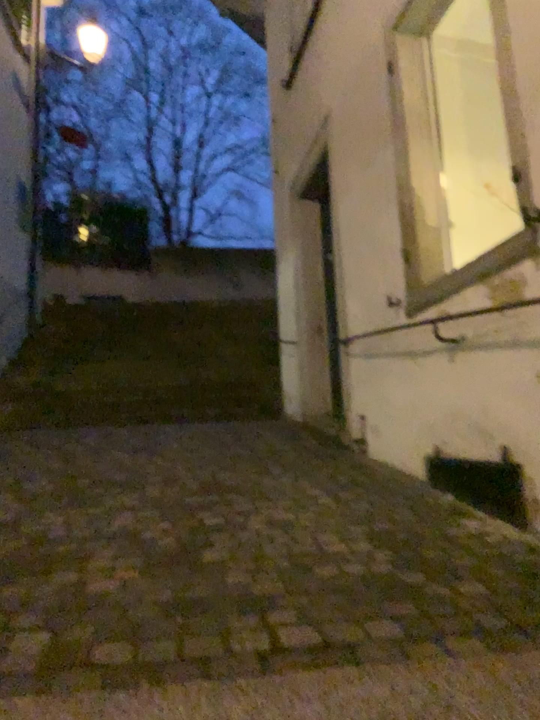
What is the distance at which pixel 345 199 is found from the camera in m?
4.39

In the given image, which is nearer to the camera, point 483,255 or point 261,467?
point 483,255

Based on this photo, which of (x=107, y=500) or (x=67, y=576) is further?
(x=107, y=500)

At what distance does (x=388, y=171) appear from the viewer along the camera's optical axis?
12.0 feet

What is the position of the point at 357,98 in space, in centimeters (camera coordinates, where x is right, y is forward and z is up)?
(60, 412, 173)

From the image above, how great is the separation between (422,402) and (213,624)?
1954 mm

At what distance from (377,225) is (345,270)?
62 cm

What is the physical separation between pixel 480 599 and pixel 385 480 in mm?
1656

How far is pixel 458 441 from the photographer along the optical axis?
2803mm

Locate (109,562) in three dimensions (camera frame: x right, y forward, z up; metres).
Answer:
(-0.54, 2.07, -0.72)

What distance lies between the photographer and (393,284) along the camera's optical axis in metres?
3.69

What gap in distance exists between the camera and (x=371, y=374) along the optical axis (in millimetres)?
4070

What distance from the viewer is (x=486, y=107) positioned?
360 cm

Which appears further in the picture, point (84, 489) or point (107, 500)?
point (84, 489)

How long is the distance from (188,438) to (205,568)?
302cm

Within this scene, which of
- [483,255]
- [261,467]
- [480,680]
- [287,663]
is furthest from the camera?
[261,467]

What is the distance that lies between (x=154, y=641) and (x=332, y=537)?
947mm

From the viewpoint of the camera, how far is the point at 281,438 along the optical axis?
4.86 metres

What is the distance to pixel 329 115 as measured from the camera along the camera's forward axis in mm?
4855

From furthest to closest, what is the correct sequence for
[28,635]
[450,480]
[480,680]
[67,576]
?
[450,480] > [67,576] > [28,635] > [480,680]

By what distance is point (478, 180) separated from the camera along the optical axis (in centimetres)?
343

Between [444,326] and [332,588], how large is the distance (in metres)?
1.59

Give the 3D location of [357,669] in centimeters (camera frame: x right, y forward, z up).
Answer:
(19, 130, -68)
